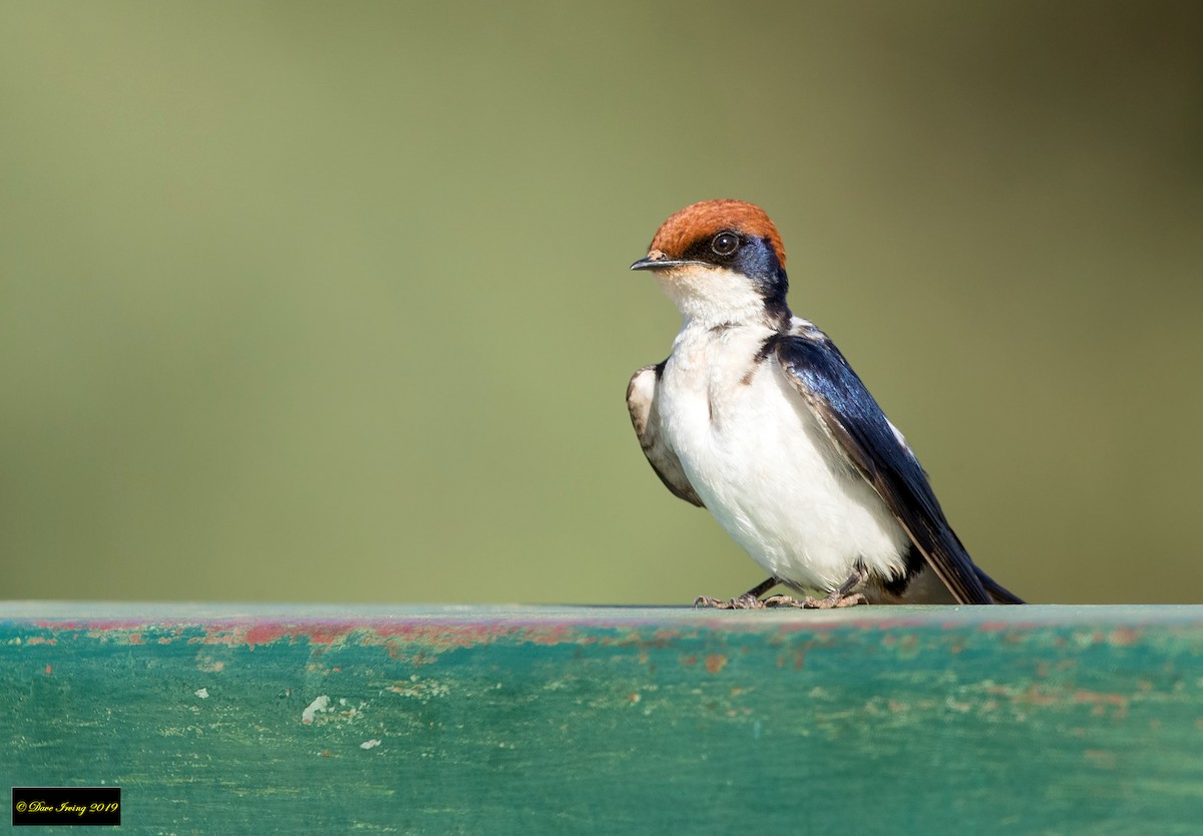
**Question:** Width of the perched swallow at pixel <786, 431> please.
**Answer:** 5 centimetres

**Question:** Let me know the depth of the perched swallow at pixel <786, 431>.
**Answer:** 57 centimetres

